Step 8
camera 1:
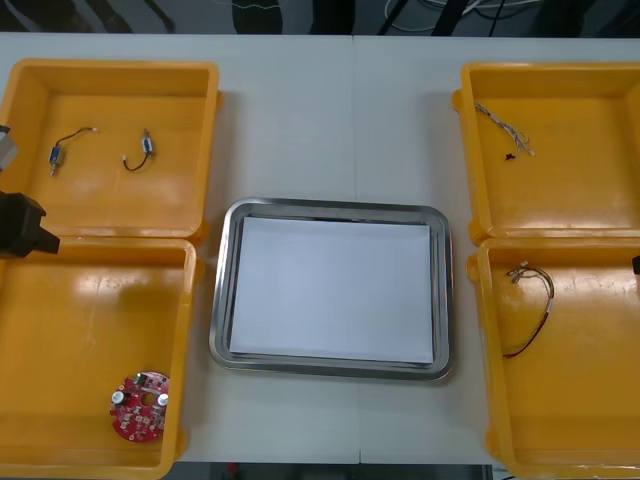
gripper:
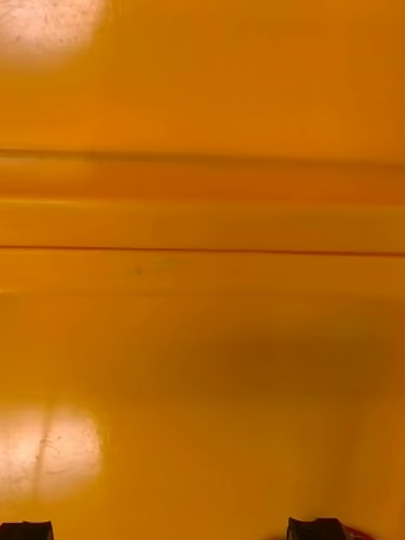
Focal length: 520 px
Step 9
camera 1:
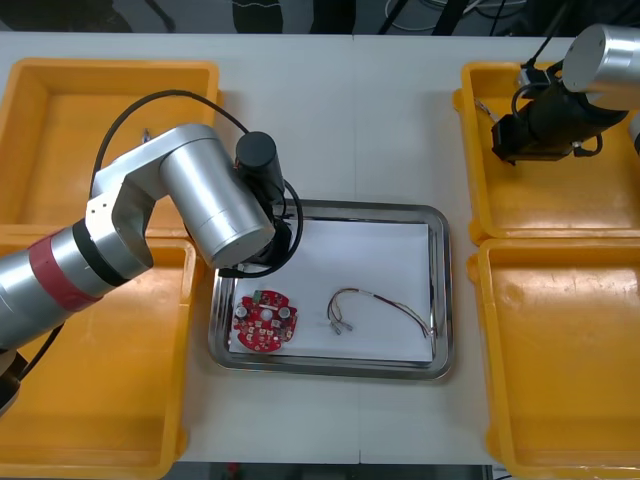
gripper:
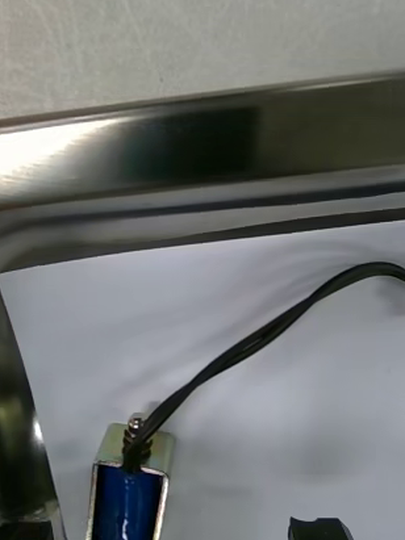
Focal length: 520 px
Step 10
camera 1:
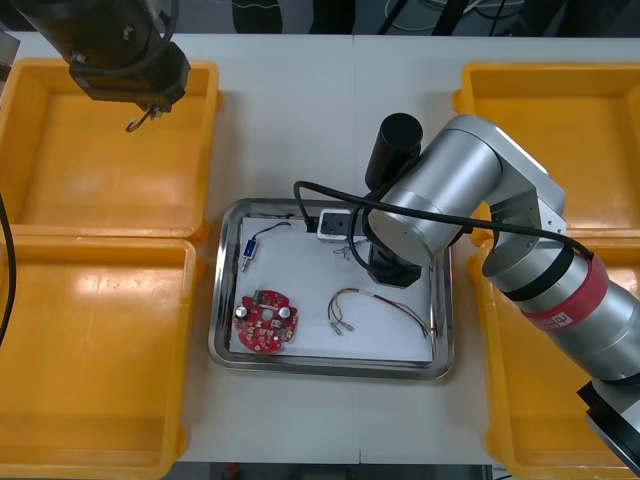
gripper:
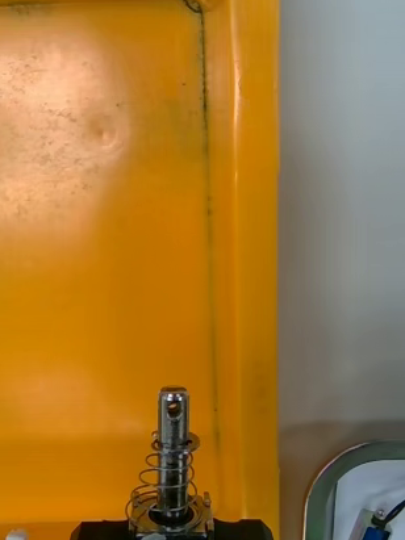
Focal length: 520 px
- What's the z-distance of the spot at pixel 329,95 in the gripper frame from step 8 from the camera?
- Somewhere near 21.4 centimetres.
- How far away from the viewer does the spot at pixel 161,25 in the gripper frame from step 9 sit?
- 9.3 centimetres.
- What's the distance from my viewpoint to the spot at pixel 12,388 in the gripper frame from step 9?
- About 10.6 centimetres.
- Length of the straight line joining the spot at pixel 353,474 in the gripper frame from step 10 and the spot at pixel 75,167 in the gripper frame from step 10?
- It comes to 22.3 centimetres.
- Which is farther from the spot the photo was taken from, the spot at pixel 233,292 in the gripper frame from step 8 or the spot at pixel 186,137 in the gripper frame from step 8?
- The spot at pixel 186,137 in the gripper frame from step 8 lies farther out.
